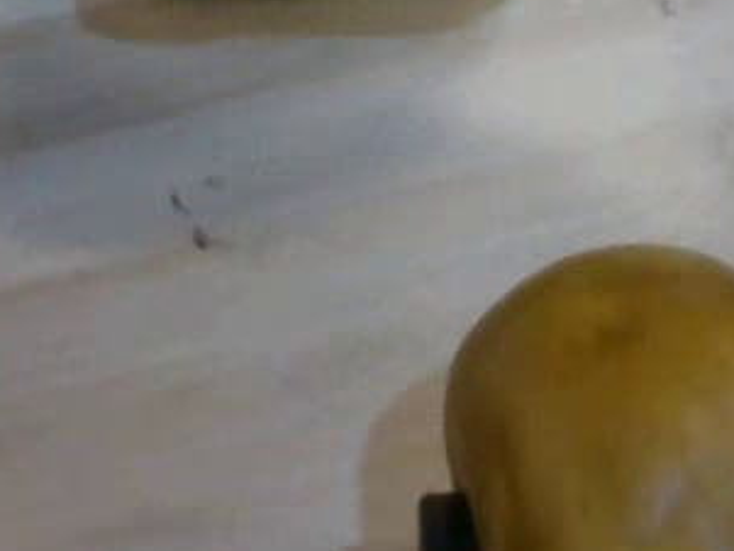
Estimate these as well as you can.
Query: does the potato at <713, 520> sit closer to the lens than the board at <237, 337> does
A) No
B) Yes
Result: B
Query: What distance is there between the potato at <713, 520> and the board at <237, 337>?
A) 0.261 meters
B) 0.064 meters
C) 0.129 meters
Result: C
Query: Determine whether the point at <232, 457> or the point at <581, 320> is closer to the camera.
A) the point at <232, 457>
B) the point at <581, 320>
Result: B
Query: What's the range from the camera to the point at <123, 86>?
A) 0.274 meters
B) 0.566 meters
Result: A
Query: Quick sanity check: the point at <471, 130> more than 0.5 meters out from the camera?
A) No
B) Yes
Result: A
